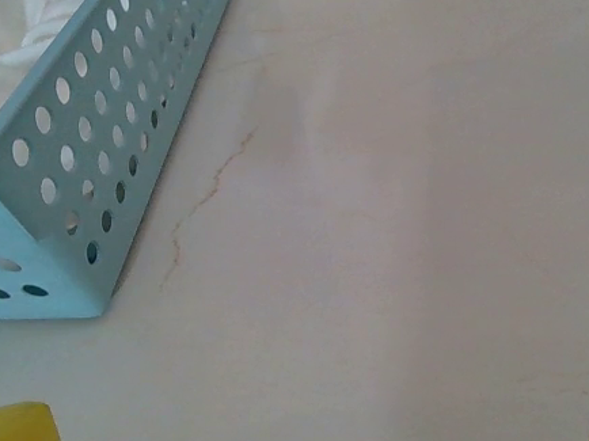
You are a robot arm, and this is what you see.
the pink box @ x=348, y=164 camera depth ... Not in this picture.
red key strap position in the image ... Not visible.
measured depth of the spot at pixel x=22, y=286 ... 176 mm.
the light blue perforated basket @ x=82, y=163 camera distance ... 180 mm.
